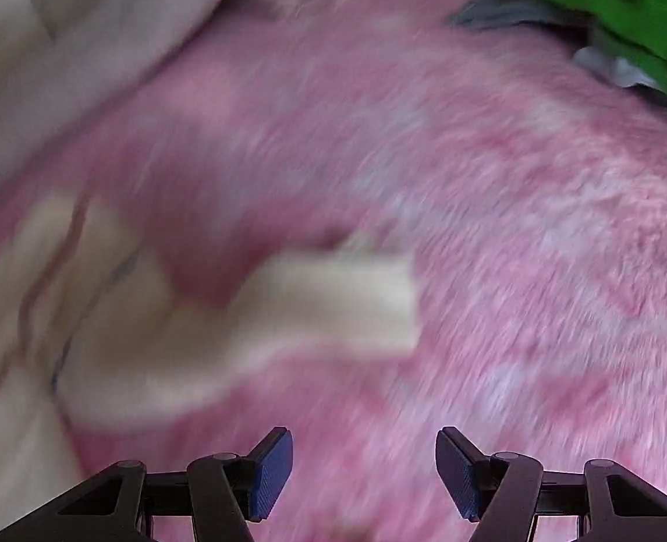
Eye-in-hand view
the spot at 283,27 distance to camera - 589 millimeters.
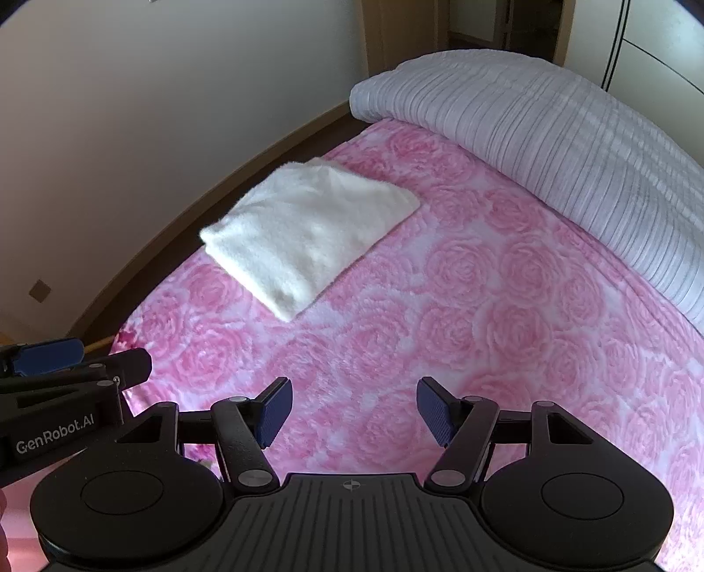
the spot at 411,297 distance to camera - 494 millimeters.
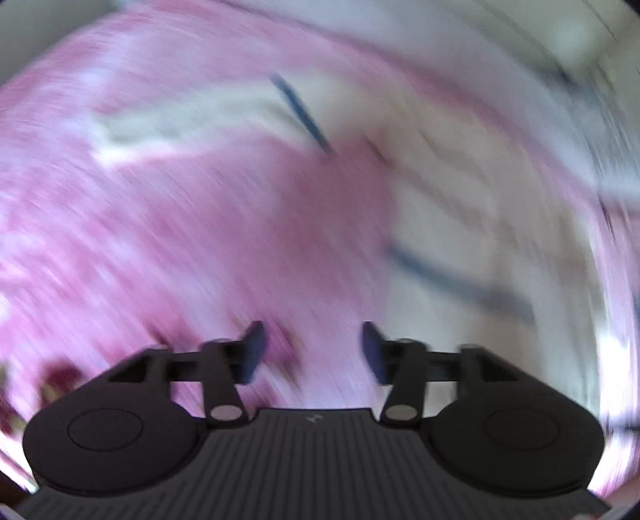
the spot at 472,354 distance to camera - 87 millimeters.
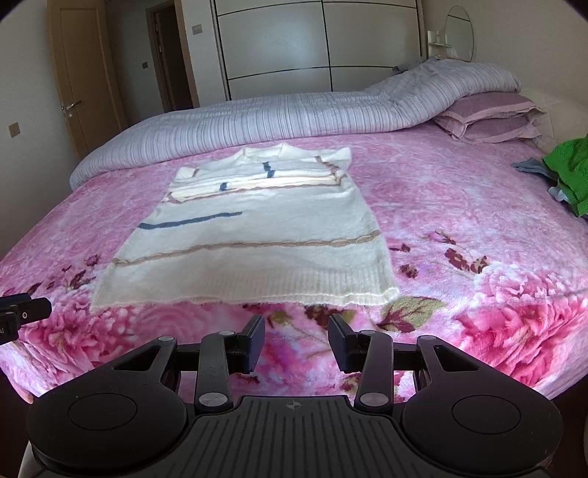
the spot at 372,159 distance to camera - 680 millimeters.
